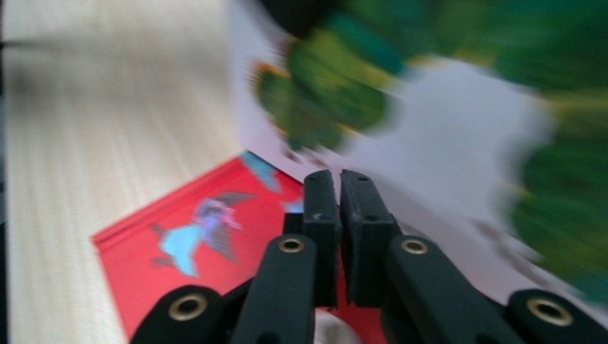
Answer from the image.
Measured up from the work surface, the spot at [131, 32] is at 0mm.
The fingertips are 29mm off the work surface.
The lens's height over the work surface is 123mm.
